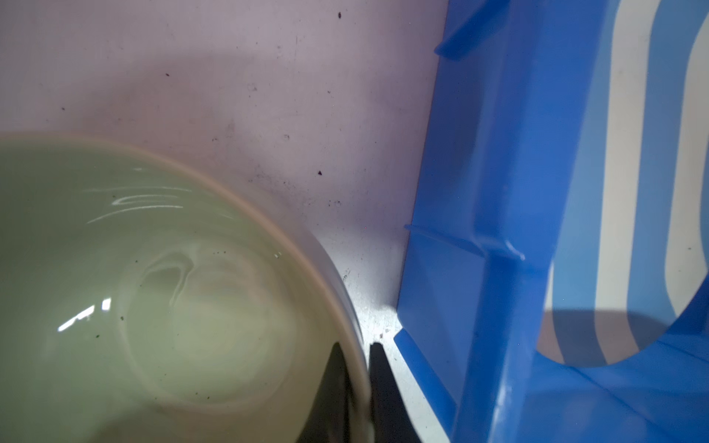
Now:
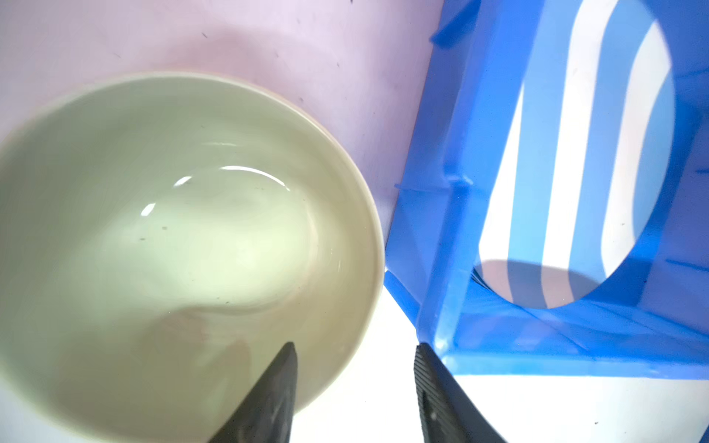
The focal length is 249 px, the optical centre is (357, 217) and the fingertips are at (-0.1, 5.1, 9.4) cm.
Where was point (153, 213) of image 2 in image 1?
[111, 305]
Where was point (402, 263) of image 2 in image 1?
[420, 325]
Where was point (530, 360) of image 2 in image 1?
out of view
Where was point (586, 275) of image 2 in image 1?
[650, 316]
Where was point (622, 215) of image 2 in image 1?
[688, 238]
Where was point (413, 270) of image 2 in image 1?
[436, 342]
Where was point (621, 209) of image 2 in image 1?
[686, 231]
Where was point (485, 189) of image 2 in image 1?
[540, 266]
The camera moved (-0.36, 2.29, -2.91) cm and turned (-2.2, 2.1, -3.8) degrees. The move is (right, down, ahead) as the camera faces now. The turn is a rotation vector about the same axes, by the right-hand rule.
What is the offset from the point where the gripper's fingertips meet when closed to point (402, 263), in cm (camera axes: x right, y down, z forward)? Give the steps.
Same point in image 1: (420, 325)
Lens distortion: small
Corrected for the turn = (420, 325) rotated by (2.2, -2.1, 3.8) degrees = (403, 317)
Parallax in y = 317 - 263 = 54 px
Pixels from centre = 317 - 217 = 100 px
Depth = (focal length * move down - pixels from centre * move ahead) / parallax = (249 * 2.29 - 100 * (-2.91)) / 54 = (570.21 - (-291)) / 54 = 861.21 / 54 = 15.9 cm
Right of the camera = (x - centre x) * depth / focal length = (402 - 357) * 15.9 / 249 = 2.9 cm
Down from the camera = (y - centre y) * depth / focal length = (263 - 217) * 15.9 / 249 = 2.9 cm
From the fingertips = (right, down, depth) - fingertips = (2.9, 2.9, 15.9) - (-0.1, 5.1, 9.4) = (3.0, -2.2, 6.5) cm
Between the fingers? no
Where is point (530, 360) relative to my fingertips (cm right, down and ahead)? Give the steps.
Same point in image 1: out of view, so can't triangulate
Depth ≈ 12.4 cm
Right of the camera ≈ 8.6 cm
Down from the camera ≈ 6.7 cm
From the fingertips = (right, down, depth) - fingertips = (8.6, 6.7, 12.4) - (-0.1, 5.1, 9.4) = (8.7, 1.6, 3.0) cm
Between the fingers? no
